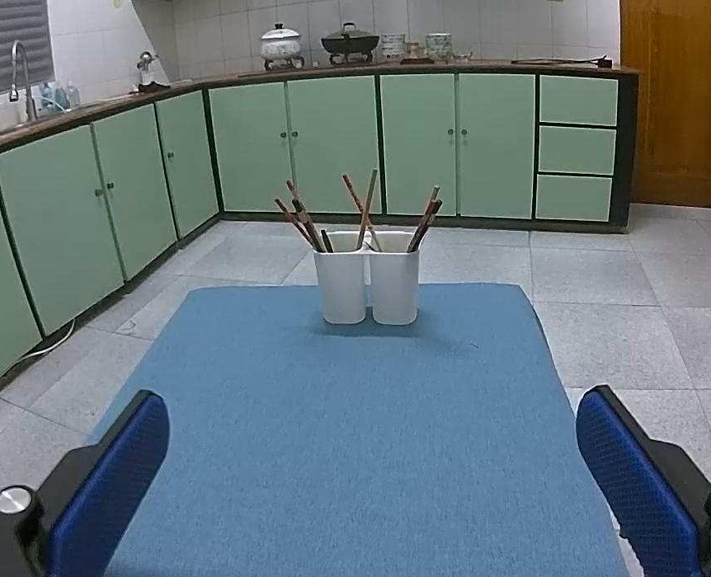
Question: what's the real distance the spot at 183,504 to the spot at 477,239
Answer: Approx. 2.04 m.

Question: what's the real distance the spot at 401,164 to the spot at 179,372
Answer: Approx. 1.92 m.

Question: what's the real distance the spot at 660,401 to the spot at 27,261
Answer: Approx. 2.09 m.

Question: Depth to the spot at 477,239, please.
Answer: Approx. 2.32 m.

